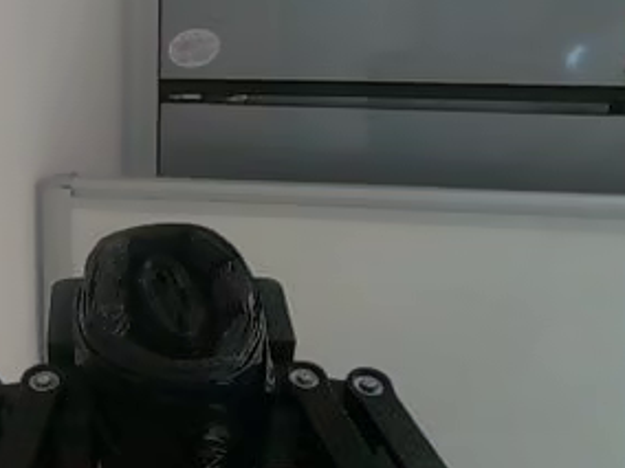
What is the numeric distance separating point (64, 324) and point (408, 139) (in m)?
1.17

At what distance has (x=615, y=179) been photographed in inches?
51.43

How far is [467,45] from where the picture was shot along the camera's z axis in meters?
1.28

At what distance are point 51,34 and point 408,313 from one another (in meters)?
0.49

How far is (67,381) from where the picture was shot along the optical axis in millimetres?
156

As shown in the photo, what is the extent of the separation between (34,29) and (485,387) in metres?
0.59

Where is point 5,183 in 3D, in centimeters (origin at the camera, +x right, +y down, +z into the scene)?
(-30.4, -5.1, 82.8)

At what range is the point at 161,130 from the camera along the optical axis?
1302mm

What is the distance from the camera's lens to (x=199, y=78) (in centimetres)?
130.9

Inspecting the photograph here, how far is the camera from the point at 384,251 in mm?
902

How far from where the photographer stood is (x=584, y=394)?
91.3 cm

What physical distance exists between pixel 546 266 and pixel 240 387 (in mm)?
774

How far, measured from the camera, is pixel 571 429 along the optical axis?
3.012 ft

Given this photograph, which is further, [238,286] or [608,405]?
[608,405]

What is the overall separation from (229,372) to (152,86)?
3.798 feet

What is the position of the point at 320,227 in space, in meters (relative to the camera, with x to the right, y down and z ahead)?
(0.005, -0.007, 0.901)

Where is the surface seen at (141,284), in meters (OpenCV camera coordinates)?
(-0.033, 0.010, 0.163)

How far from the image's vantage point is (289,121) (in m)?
1.31

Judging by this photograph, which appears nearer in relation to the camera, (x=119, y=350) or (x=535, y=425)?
(x=119, y=350)

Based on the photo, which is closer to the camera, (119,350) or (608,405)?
(119,350)

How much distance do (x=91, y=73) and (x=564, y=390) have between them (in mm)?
659
